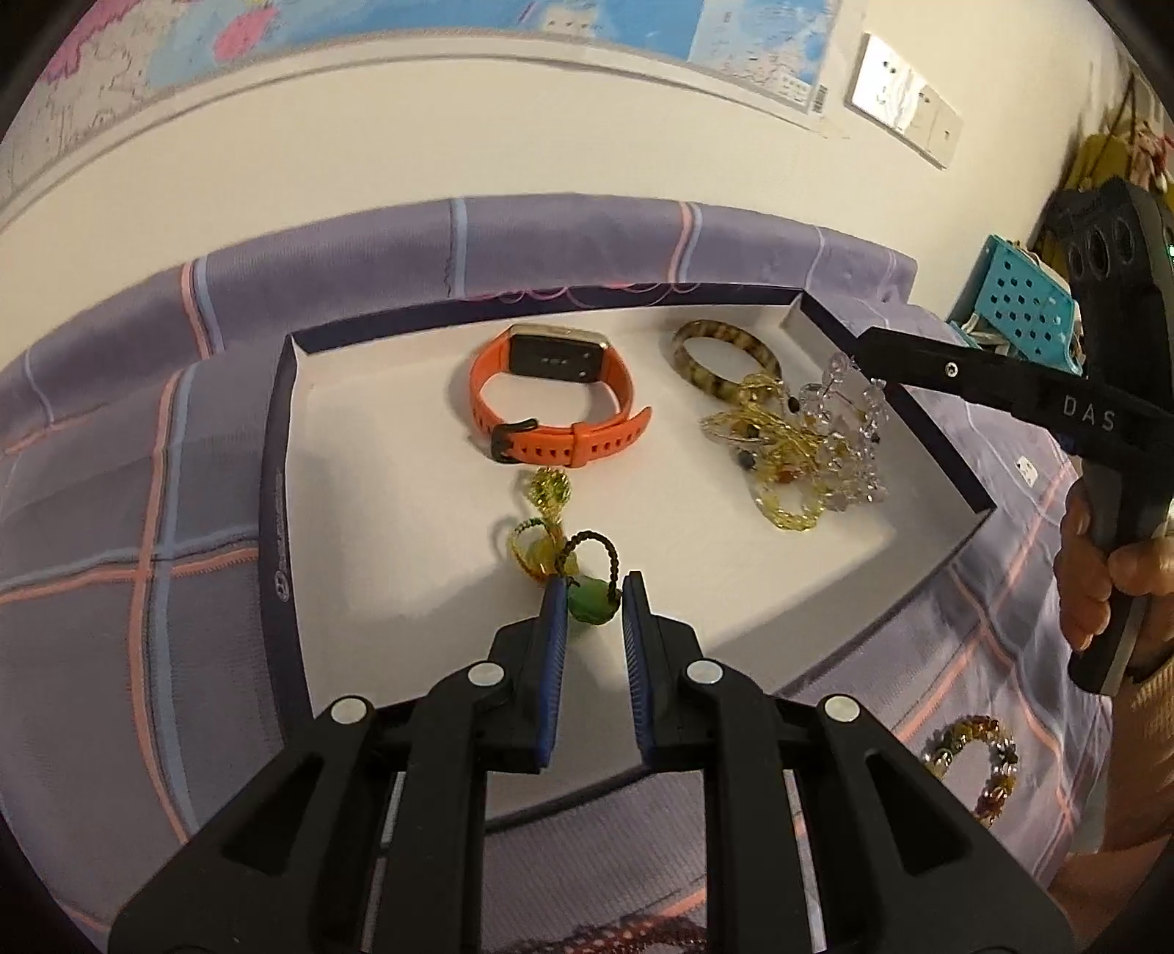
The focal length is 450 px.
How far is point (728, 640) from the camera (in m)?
0.137
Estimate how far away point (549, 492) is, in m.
0.155
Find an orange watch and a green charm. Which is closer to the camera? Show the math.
Orange watch: pixel (548, 352), depth ~ 18.6 cm
Green charm: pixel (588, 604), depth ~ 12.4 cm
Depths: 12.4 < 18.6
Closer to the camera: green charm
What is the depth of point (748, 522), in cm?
16.8
